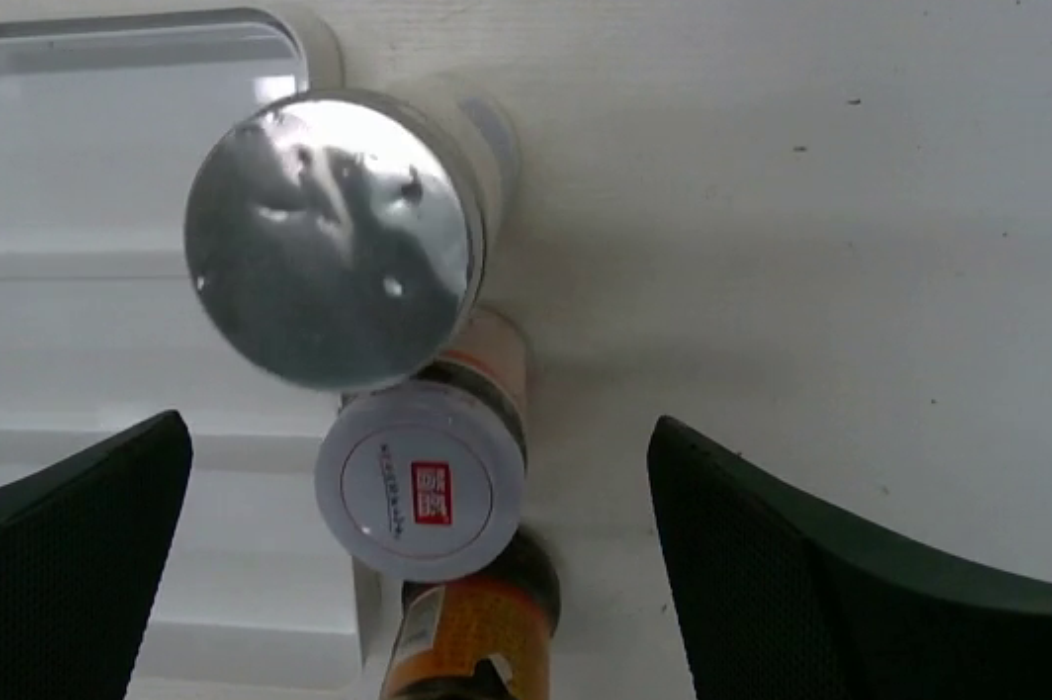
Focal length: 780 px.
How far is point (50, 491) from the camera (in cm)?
10.3
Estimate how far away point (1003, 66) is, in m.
0.247
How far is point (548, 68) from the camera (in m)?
0.266
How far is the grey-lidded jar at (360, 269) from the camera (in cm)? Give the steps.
Physical size ≈ 5.7 cm
Opposite edges: (339, 90), (374, 388)
Apparent size = √((374 - 339)² + (388 - 90)²) = 300 px
Depth = focal length · physical size / apparent size = 780 · 5.7 / 300 = 14.8 cm
